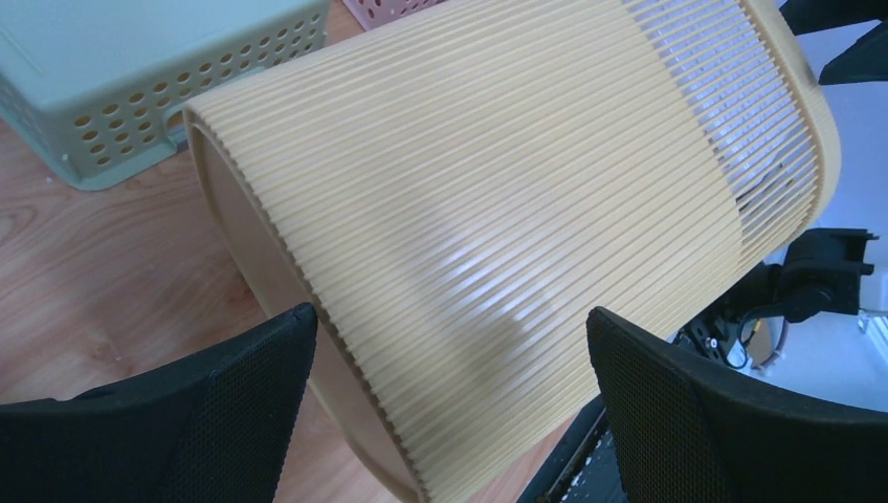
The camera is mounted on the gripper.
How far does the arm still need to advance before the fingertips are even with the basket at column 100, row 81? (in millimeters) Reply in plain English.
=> In the pointing direction, the distance still to close between the jaws and the basket at column 100, row 81 is 131 mm.
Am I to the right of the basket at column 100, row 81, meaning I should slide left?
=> Yes
